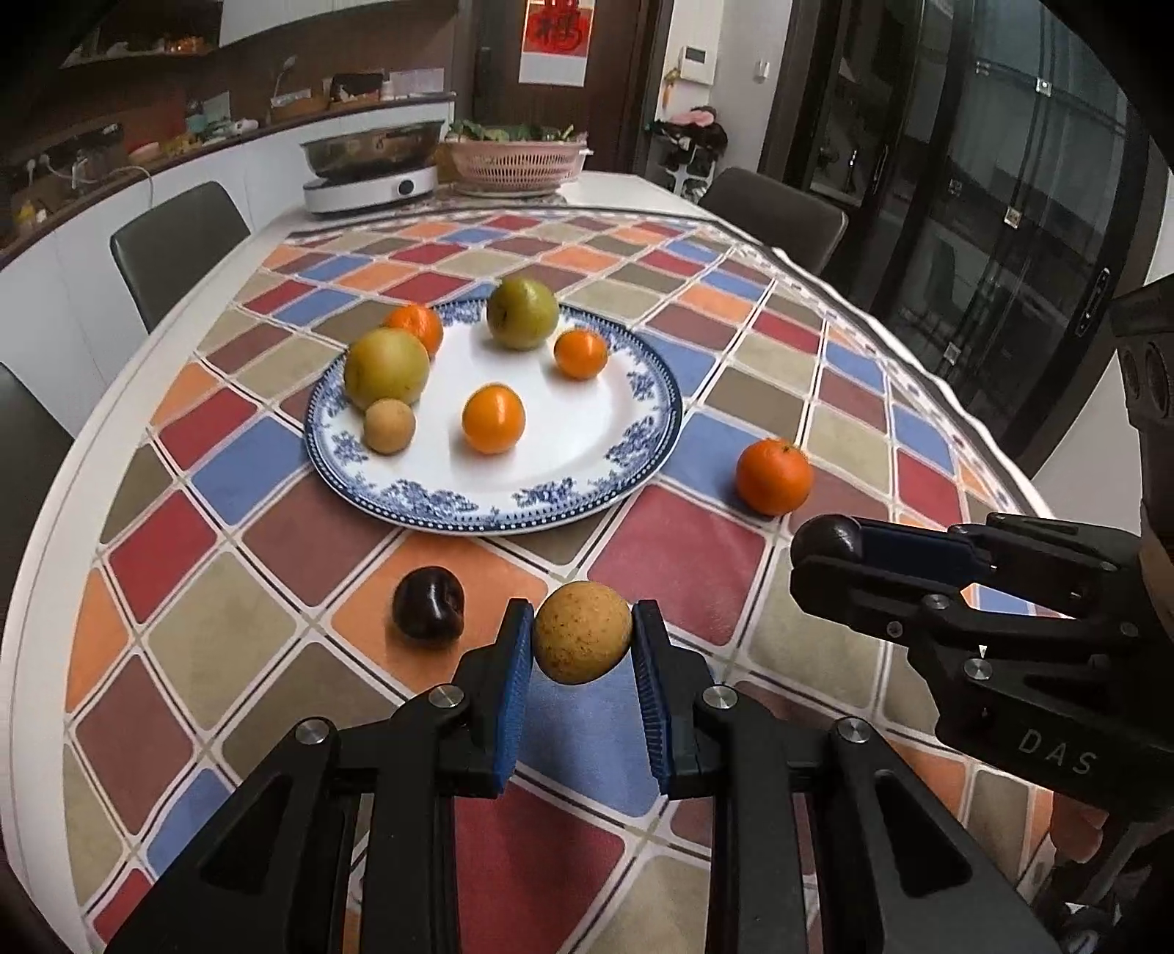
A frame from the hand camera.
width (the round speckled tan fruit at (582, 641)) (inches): 1
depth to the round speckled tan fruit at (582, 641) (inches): 4
